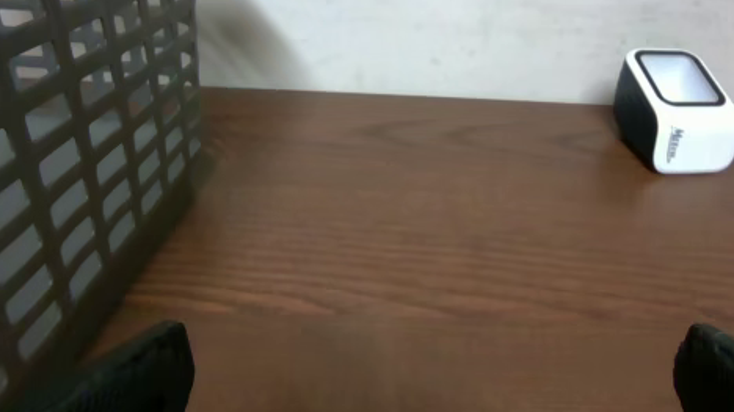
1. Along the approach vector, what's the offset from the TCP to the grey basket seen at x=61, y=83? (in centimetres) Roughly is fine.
15
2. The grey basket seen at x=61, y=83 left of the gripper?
yes
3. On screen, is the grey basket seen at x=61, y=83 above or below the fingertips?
above
